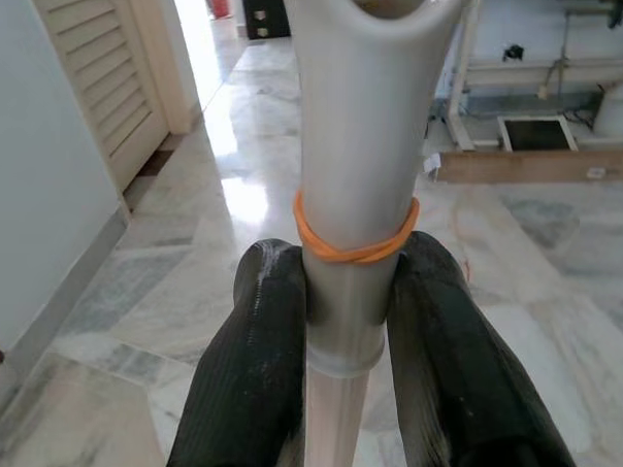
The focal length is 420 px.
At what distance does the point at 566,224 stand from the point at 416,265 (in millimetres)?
1374

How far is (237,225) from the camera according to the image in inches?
53.80

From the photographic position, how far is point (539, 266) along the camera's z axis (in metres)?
1.115

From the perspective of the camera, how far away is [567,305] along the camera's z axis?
100.4 centimetres

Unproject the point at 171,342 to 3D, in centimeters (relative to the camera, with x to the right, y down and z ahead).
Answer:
(-33.3, 26.1, 100.5)

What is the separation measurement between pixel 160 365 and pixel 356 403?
3.084ft

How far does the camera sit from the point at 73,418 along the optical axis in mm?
875

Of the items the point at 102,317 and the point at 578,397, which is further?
the point at 102,317

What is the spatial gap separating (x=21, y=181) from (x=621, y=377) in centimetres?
136.1

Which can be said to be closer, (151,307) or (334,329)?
(334,329)

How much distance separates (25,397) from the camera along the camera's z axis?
0.920 metres

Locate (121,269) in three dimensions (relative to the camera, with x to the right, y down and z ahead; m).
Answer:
(-0.555, 0.105, 1.232)

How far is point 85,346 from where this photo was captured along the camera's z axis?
1017 millimetres

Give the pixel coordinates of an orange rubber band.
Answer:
(354,255)

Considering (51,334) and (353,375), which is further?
(51,334)

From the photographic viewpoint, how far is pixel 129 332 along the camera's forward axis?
104.2cm

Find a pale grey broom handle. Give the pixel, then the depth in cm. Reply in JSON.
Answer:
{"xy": [352, 146], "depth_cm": 6.5}

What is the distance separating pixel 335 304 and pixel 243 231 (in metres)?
1.265

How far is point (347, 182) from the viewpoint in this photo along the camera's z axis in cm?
6.7
